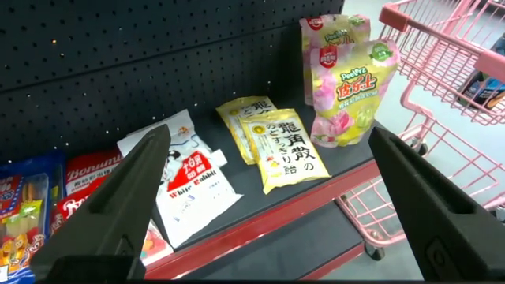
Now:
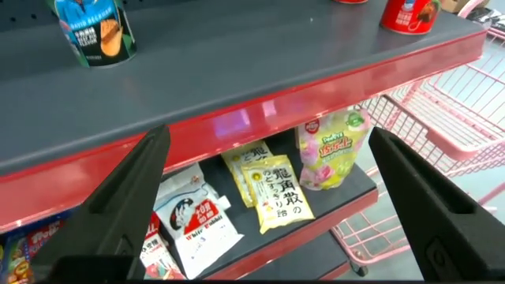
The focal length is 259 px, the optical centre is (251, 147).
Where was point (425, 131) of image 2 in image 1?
[475, 58]
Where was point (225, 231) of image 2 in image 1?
[219, 189]
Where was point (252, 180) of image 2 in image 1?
[254, 133]
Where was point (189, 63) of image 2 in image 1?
out of view
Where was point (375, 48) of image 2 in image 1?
out of view
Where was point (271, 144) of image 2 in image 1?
[275, 100]
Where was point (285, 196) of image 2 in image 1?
[293, 150]
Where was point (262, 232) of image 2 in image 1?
[266, 191]
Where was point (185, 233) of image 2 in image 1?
[168, 189]
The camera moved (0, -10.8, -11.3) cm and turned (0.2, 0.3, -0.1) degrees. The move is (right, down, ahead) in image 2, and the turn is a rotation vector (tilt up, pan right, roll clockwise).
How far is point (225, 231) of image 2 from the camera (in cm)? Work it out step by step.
Match in image 1: (219, 189)
Lens distortion: small
With the camera's turn undone = (219, 189) rotated by (-0.2, -0.3, 0.1) degrees = (218, 190)
Shift in y = 190 - 231 = -41 px
Pixels from centre = 190 - 147 = 43 px
Depth = (focal length × move down - pixels from centre × move ahead) / shift = (259 × (-10.8) - 43 × (-11.3)) / (-41) = (-2797.2 - (-485.9)) / (-41) = -2311.3 / (-41) = 56.4 cm
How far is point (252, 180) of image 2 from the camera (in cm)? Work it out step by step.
Match in image 1: (254, 133)
Lens distortion: small
With the camera's turn undone = (254, 133) rotated by (-0.2, -0.3, 0.1) degrees = (253, 134)
Shift in y = 134 - 180 = -46 px
Pixels from centre = 134 - 147 = -13 px
Depth = (focal length × move down - pixels from centre × move ahead) / shift = (259 × (-10.8) - (-13) × (-11.3)) / (-46) = (-2797.2 - 146.9) / (-46) = -2944.1 / (-46) = 64.0 cm
